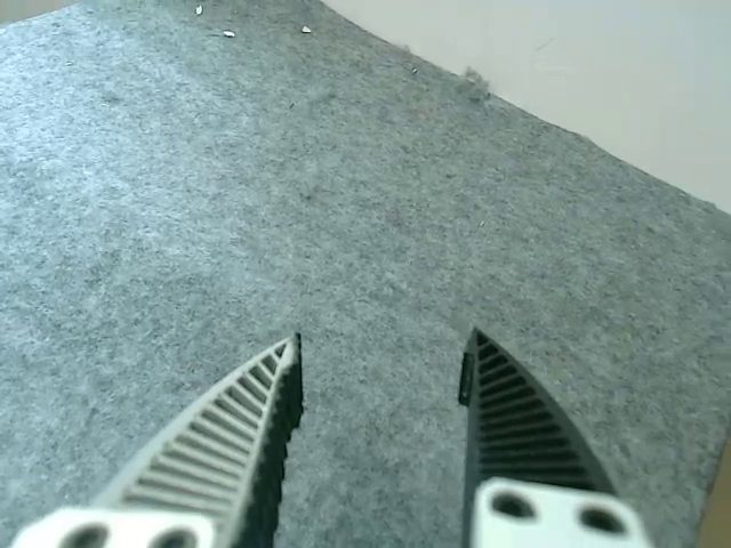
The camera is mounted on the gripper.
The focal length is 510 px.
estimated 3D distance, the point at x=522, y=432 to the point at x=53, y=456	19.5 cm
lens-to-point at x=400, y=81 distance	44.4 cm
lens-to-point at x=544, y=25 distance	40.3 cm
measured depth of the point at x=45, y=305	25.0 cm
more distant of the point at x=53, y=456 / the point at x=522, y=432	The point at x=53, y=456
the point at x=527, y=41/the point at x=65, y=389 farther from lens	The point at x=527, y=41
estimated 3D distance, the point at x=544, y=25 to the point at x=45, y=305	39.2 cm
